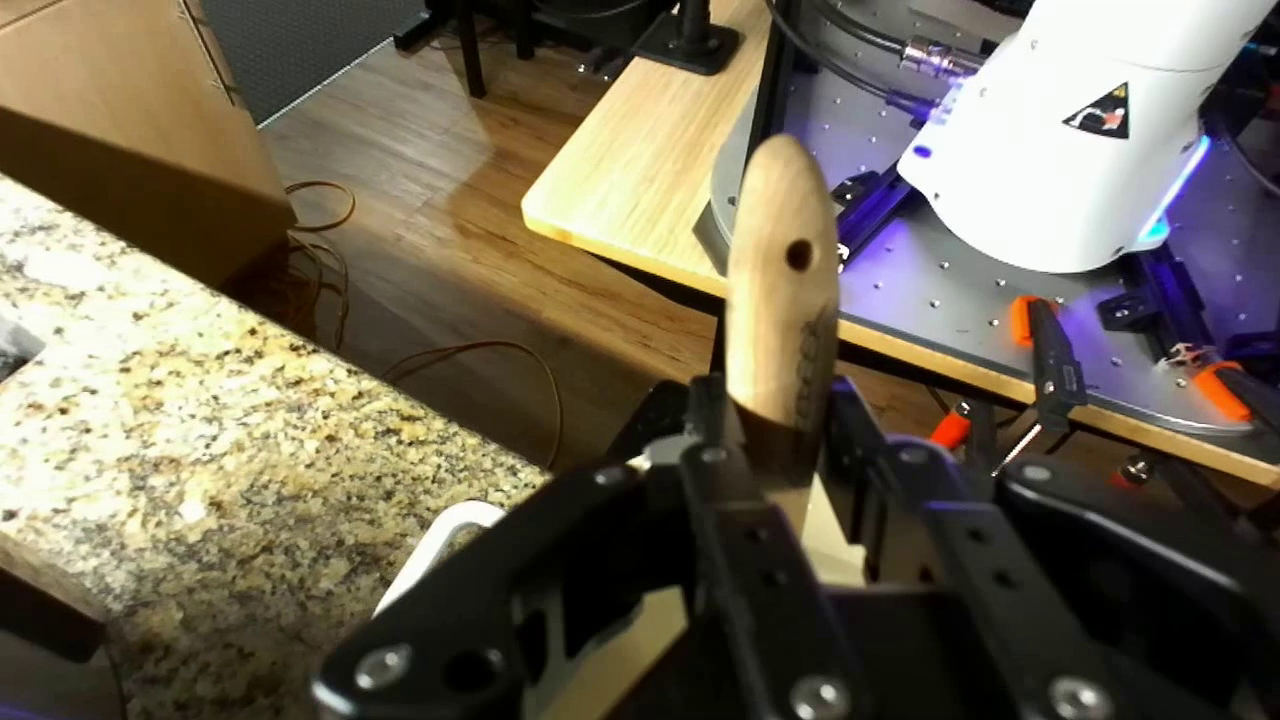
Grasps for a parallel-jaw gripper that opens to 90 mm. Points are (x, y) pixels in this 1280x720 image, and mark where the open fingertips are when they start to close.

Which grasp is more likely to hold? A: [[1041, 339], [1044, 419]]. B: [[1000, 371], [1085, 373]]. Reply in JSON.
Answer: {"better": "B", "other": "too_narrow"}

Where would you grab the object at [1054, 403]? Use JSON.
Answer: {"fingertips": [[996, 362], [1088, 368]]}

